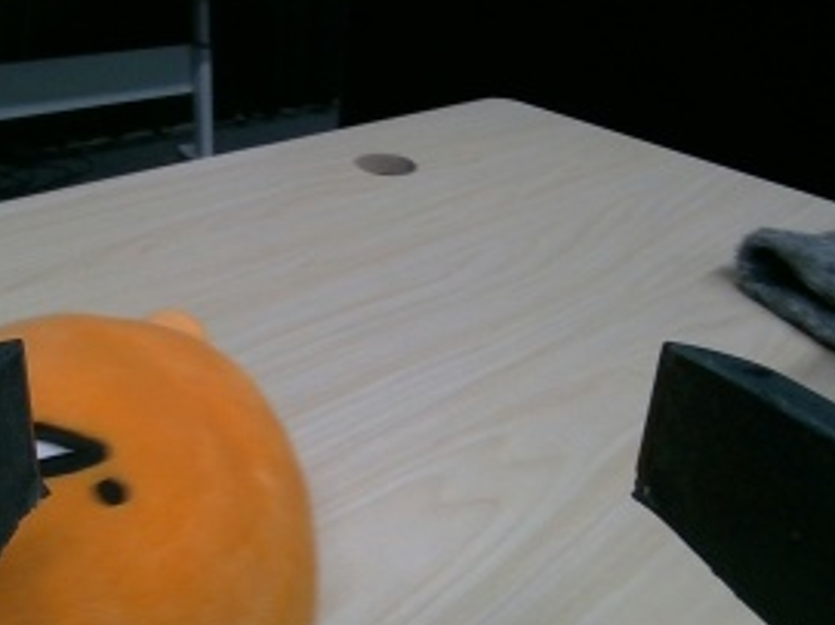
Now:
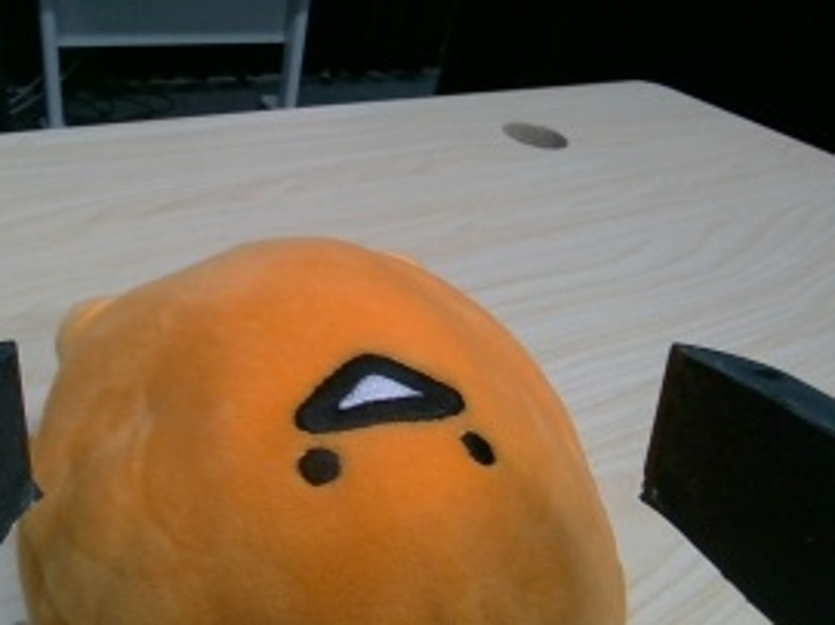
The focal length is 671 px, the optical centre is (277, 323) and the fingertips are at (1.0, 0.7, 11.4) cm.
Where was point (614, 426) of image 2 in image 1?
[432, 431]
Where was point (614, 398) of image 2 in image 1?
[433, 406]
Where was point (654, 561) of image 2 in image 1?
[450, 557]
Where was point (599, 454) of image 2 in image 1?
[416, 459]
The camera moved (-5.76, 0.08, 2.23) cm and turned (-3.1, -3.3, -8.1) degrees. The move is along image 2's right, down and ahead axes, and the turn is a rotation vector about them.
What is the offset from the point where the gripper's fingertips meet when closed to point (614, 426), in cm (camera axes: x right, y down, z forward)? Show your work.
Same point in image 1: (432, 431)
Lens distortion: small
Corrected for the turn = (432, 431) rotated by (3.1, 3.3, 8.1) degrees = (457, 419)
Disparity in x = 457 − 614 = -157 px
Pixels from centre = 457 − 277 = 180 px
Depth = (focal length × move right − pixels from centre × move ahead) ÷ disparity = (671 × (-5.76) − 180 × 2.23) ÷ (-157) = (-3864.96 − 401.4) ÷ (-157) = -4266.36 ÷ (-157) = 27.2 cm
Right of the camera = (x − centre x) × depth ÷ focal length = (614 − 277) × 27.2 ÷ 671 = 13.7 cm
Down from the camera = (y − centre y) × depth ÷ focal length = (426 − 323) × 27.2 ÷ 671 = 4.2 cm
Offset = (right, down, depth) − fingertips = (13.7, 4.2, 27.2) − (1.0, 0.7, 11.4) = (12.7, 3.5, 15.8) cm
Would closing now pinch that exact spot? no
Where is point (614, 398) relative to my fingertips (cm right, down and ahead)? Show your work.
Same point in image 1: (433, 406)
Lens distortion: small
Corrected for the turn = (433, 406) rotated by (3.1, 3.3, 8.1) degrees = (462, 394)
Disparity in x = 462 − 614 = -152 px
Pixels from centre = 462 − 277 = 185 px
Depth = (focal length × move right − pixels from centre × move ahead) ÷ disparity = (671 × (-5.76) − 185 × 2.23) ÷ (-152) = (-3864.96 − 412.55) ÷ (-152) = -4277.51 ÷ (-152) = 28.1 cm
Right of the camera = (x − centre x) × depth ÷ focal length = (614 − 277) × 28.1 ÷ 671 = 14.1 cm
Down from the camera = (y − centre y) × depth ÷ focal length = (398 − 323) × 28.1 ÷ 671 = 3.1 cm
Offset = (right, down, depth) − fingertips = (14.1, 3.1, 28.1) − (1.0, 0.7, 11.4) = (13.1, 2.4, 16.7) cm
Would closing now pinch that exact spot? no
